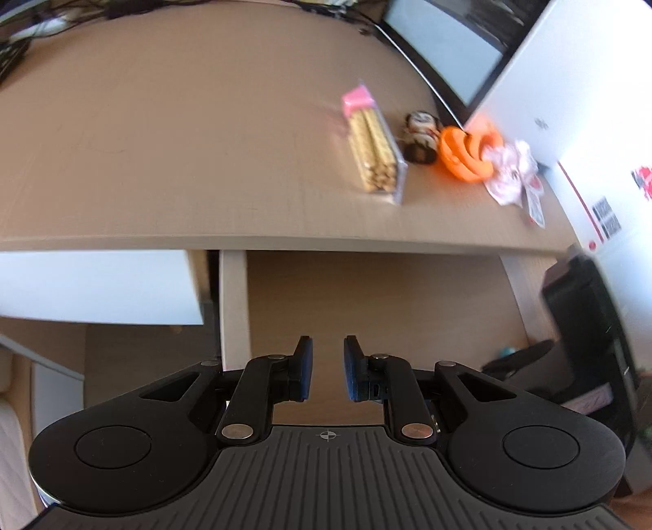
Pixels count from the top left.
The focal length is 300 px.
How far away does the small figurine at (422, 137) sit from the point where this was shot? [cm]
Around 24.1 cm
Which lies at a shorter distance from the camera: the red-and-white pack at (534, 200) or point (372, 207)?
Point (372, 207)
Checking: how far is point (516, 200) from point (139, 236)? [cm]
Around 32.2 cm
The white-pink wrapper at (512, 171) — depth? [cm]
Around 26.6 cm
Please determine how far apart the small figurine at (422, 137) and the red-and-white pack at (534, 200) are. [cm]
Around 15.3 cm
Along the viewing direction, how far away is point (481, 194)? [cm]
Around 25.3 cm
